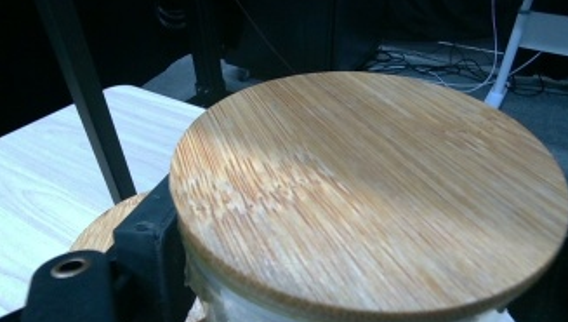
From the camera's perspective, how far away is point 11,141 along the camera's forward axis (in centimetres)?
38.7

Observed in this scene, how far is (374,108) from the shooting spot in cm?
8.8

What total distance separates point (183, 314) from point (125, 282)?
15mm

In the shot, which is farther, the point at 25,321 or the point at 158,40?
the point at 158,40

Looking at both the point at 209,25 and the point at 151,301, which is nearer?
the point at 151,301

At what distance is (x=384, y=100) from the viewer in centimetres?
9.2

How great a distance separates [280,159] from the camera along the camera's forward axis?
73mm

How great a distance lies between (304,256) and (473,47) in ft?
6.91

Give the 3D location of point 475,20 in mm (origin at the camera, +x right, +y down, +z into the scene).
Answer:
(900, -663, 1720)

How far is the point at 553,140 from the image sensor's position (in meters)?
1.43

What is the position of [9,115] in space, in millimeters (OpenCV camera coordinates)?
(-753, -124, 1076)

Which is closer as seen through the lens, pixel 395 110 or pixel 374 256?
pixel 374 256

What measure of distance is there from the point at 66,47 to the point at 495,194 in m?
0.17

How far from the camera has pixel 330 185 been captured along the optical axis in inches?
2.64

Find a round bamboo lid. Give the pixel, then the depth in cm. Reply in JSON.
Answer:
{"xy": [372, 195], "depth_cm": 6.5}

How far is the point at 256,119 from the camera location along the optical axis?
85 mm

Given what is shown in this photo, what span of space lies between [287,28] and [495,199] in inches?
60.99

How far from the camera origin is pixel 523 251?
54 millimetres
